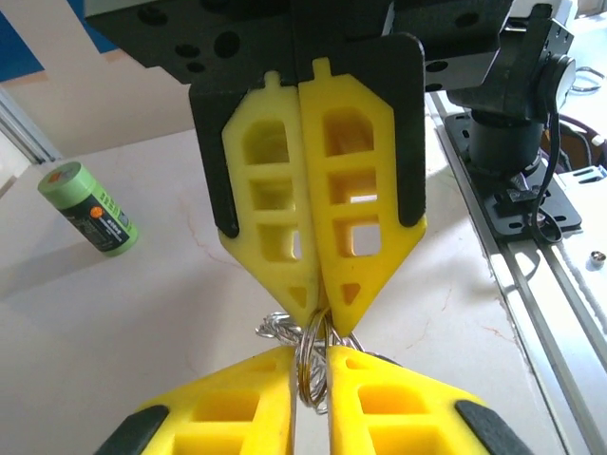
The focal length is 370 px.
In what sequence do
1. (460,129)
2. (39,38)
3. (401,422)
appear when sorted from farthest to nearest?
(39,38) > (460,129) > (401,422)

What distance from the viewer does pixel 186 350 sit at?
13.00 inches

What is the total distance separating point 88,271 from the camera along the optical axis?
0.439 meters

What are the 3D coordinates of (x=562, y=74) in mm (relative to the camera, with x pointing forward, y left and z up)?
(265, -187, 110)

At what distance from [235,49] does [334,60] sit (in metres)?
0.027

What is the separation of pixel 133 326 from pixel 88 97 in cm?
51.5

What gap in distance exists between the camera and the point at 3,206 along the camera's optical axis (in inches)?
24.09

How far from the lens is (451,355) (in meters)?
0.269

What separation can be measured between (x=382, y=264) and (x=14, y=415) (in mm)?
400

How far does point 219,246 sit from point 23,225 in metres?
0.356

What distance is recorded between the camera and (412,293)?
31.1cm

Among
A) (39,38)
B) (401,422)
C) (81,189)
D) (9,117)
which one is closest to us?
(401,422)

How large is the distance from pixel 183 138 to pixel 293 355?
58.2 centimetres

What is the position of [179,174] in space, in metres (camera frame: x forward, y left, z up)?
(0.534, 0.178, 0.076)

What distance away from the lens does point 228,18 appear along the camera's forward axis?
0.086 m

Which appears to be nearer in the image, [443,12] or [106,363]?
[443,12]

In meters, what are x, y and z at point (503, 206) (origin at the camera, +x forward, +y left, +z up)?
(0.339, -0.183, 0.019)

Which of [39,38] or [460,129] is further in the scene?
[39,38]

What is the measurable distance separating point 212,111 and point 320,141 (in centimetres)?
2.6

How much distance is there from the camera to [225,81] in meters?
0.083

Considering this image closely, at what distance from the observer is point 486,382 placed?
251 millimetres

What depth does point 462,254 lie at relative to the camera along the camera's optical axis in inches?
12.78

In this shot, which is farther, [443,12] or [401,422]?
[443,12]
